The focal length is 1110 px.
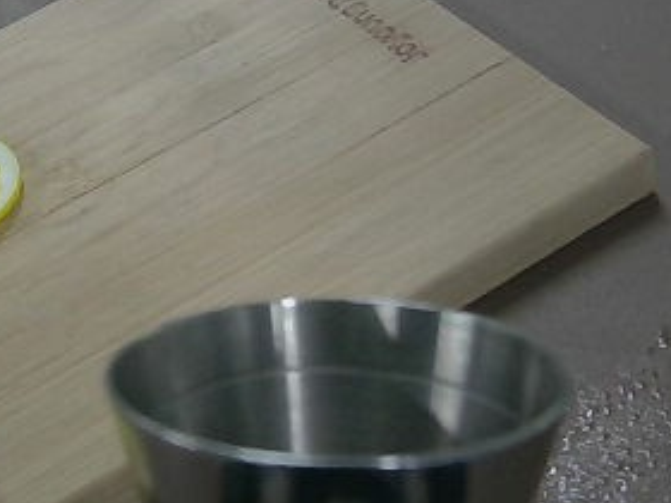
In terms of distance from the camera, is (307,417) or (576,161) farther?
(576,161)

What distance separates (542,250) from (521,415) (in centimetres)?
15.1

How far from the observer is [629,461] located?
0.914 feet

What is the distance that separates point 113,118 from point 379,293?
5.37 inches

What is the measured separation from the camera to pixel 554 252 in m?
0.328

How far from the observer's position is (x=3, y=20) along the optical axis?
485mm

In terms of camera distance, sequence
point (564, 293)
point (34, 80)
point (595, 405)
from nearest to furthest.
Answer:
point (595, 405) → point (564, 293) → point (34, 80)

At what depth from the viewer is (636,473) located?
0.276 meters

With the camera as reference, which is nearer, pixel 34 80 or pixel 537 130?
pixel 537 130

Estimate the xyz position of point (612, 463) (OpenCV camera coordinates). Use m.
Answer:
(0.066, 0.050, 0.279)

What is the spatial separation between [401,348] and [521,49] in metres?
0.235

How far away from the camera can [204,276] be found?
328 millimetres

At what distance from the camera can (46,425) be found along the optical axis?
301 millimetres

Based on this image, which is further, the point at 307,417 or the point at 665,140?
the point at 665,140

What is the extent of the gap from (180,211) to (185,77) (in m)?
0.073

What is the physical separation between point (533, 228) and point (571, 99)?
0.172 ft

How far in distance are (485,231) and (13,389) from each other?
14.0 centimetres

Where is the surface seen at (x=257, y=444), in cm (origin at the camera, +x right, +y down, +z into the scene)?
(-1.2, 3.0, 17.8)

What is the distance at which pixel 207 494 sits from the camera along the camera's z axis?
0.468ft

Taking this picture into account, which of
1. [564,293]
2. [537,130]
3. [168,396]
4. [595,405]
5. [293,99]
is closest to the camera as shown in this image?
[168,396]

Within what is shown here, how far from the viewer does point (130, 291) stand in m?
0.330

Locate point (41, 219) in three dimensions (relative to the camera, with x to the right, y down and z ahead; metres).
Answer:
(-0.097, -0.010, 0.362)

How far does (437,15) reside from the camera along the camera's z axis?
0.393 m
